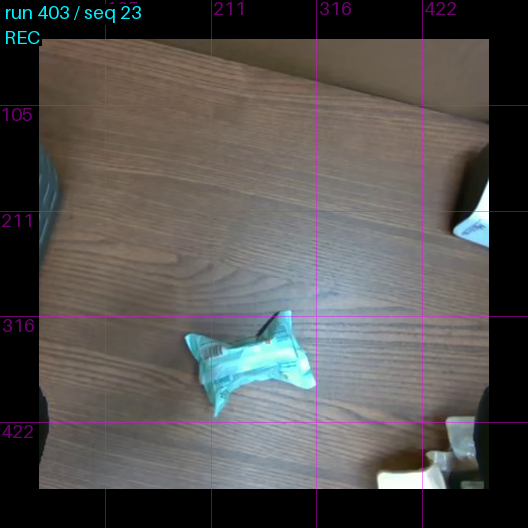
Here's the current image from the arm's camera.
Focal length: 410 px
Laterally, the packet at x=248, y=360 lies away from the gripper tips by 0.008 meters left.
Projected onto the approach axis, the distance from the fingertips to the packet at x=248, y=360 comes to 0.250 meters.
